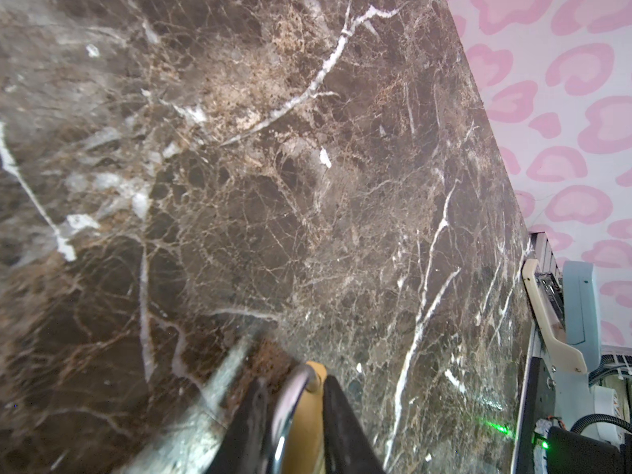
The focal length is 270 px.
(1) whats closer to the camera pixel column 514, row 270 or pixel column 81, row 102
Reply in plain English.
Solution: The closer one is pixel column 81, row 102.
(2) Camera distance of pixel column 420, row 138? Reply in plain English.
Solution: Roughly 9.7 in.
(3) Need depth of pixel column 40, row 47 from the camera. Reply in plain English.
Solution: Approximately 3.2 in.
